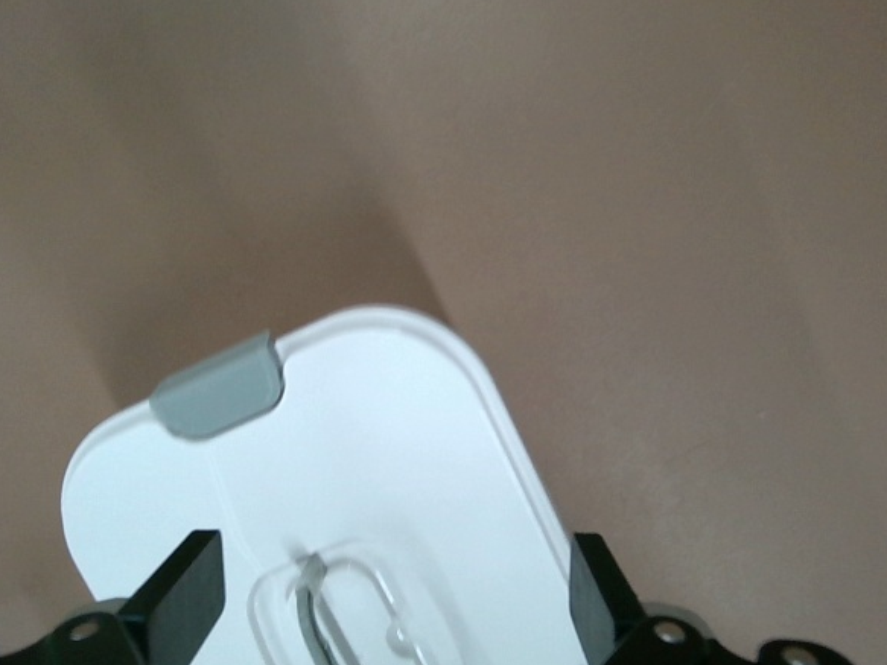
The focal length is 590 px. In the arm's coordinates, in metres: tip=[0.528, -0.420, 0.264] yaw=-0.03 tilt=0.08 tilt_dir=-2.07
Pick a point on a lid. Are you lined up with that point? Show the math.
Lid: pixel (370, 428)
Spot straight below the gripper: (420, 435)
Gap right in the picture ≈ -0.023 m
Gap up in the picture ≈ 0.003 m
Picture right, in the arm's axes = (cos(yaw), sin(yaw)) = (cos(-0.03), sin(-0.03)) = (1.000, -0.030)
Picture up, in the arm's axes = (-sin(yaw), cos(yaw)) = (0.030, 1.000)
Move = gap right × picture right + gap up × picture up = -0.023 × (1.000, -0.030) + 0.003 × (0.030, 1.000) = (-0.023, 0.004) m
New position = tip + move = (0.528, -0.420) + (-0.023, 0.004) = (0.505, -0.416) m
Distance to move = √((-0.023)² + 0.004²) = 0.023 m
Lined up (within 0.02 m)? 0.023 ≥ 0.02, so no
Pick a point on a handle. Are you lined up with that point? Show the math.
Handle: pixel (317, 630)
Spot straight below the gripper: (420, 435)
Gap right in the picture ≈ -0.055 m
Gap up in the picture ≈ -0.103 m
Picture right, in the arm's axes = (cos(yaw), sin(yaw)) = (cos(-0.03), sin(-0.03)) = (1.000, -0.030)
Picture up, in the arm's axes = (-sin(yaw), cos(yaw)) = (0.030, 1.000)
Move = gap right × picture right + gap up × picture up = -0.055 × (1.000, -0.030) + (-0.103) × (0.030, 1.000) = (-0.058, -0.101) m
New position = tip + move = (0.528, -0.420) + (-0.058, -0.101) = (0.470, -0.521) m
Distance to move = √((-0.058)² + (-0.101)²) = 0.116 m
Lined up (within 0.02 m)? 0.116 ≥ 0.02, so no
